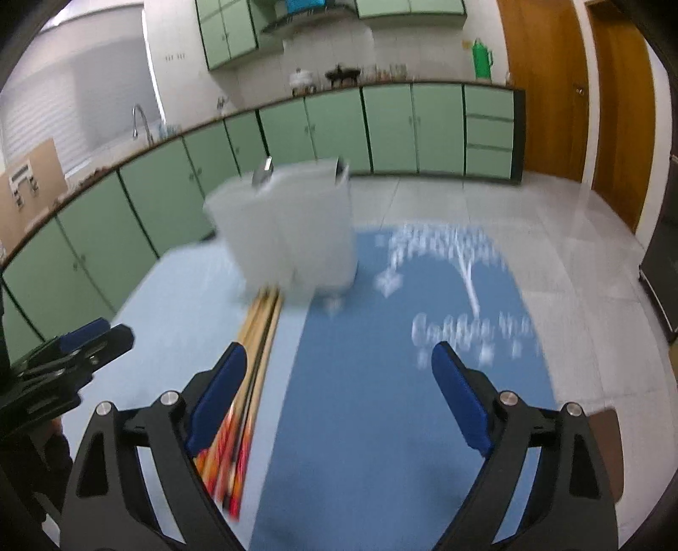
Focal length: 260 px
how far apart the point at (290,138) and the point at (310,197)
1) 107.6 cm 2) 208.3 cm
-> 2
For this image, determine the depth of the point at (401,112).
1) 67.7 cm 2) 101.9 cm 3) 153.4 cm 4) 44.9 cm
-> 3
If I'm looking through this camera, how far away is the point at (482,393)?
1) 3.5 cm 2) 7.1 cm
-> 2
